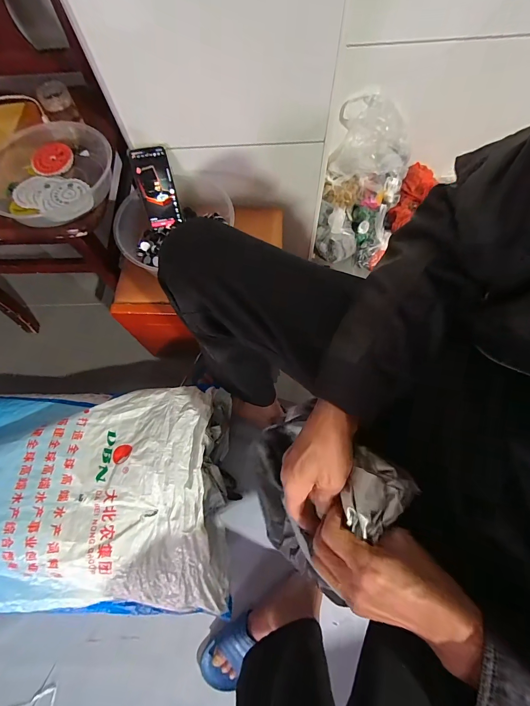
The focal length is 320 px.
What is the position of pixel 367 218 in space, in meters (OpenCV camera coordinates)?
(0.313, -0.410, 0.970)

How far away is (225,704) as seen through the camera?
0.627 meters

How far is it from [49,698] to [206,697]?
1.046 ft

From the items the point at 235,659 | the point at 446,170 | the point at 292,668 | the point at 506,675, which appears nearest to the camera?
the point at 506,675

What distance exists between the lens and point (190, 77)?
26.88 inches

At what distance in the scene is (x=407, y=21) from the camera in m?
0.683

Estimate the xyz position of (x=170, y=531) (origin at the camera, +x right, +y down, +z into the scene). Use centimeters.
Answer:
(-16.0, 30.3, 53.8)

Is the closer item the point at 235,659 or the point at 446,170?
the point at 235,659

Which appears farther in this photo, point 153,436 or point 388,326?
point 153,436

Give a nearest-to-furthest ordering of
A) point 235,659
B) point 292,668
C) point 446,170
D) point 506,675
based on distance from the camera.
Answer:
point 506,675 → point 292,668 → point 235,659 → point 446,170

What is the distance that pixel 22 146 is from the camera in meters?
0.625

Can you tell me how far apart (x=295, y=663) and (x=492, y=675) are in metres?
0.355

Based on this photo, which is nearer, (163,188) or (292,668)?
(292,668)

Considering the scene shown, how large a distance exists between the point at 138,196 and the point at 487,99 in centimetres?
91.2

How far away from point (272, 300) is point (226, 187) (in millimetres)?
446

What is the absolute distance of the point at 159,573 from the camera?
53.3cm

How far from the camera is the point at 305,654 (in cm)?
50.1

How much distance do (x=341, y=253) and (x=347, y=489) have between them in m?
0.771

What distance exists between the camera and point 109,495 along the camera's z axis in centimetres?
55.6

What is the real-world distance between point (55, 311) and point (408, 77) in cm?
114.6

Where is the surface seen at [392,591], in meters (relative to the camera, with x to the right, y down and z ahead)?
(0.109, 0.202, 0.270)

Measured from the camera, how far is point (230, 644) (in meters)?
0.631

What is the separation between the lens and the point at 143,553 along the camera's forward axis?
1.758 feet
